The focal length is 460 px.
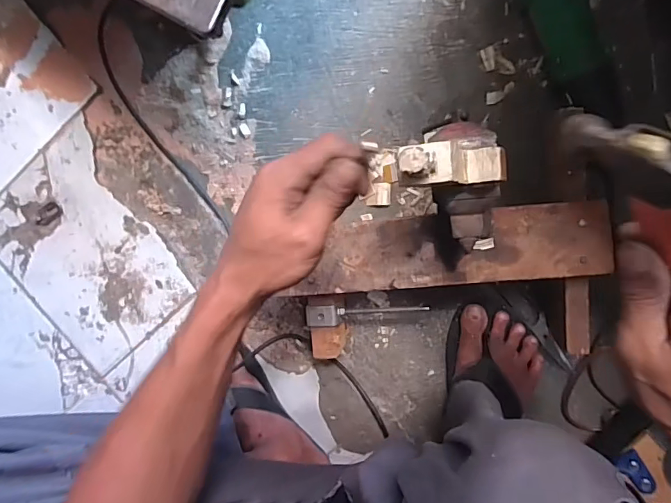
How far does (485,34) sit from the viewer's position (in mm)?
565

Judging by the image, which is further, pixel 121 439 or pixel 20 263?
pixel 20 263

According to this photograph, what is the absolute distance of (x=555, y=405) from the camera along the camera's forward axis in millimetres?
600

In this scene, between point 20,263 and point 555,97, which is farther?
point 20,263

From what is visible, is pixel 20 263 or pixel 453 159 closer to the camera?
pixel 453 159

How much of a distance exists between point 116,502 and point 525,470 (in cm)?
25.2

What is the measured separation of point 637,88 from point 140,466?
2.077 feet

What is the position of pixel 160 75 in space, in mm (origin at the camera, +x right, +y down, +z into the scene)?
(-236, -240, 658)

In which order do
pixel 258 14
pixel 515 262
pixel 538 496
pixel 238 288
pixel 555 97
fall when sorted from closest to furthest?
pixel 538 496
pixel 238 288
pixel 515 262
pixel 555 97
pixel 258 14

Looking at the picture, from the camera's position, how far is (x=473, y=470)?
0.239 m

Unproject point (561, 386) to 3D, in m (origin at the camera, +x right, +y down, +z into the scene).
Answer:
(0.302, 0.179, 0.593)

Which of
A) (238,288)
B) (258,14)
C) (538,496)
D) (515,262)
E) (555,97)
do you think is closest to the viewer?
(538,496)

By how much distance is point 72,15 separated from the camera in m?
0.668

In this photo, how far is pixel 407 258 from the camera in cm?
51.3

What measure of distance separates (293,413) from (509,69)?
539 mm

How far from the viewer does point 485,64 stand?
0.568m

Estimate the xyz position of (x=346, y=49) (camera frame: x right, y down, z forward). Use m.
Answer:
(0.016, -0.261, 0.604)

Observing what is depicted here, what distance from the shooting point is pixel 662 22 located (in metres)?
0.522

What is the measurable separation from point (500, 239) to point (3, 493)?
47.0 cm

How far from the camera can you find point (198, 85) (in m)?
0.647

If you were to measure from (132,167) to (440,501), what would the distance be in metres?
0.613

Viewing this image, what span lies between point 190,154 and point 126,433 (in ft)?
1.432

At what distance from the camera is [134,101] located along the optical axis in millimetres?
667
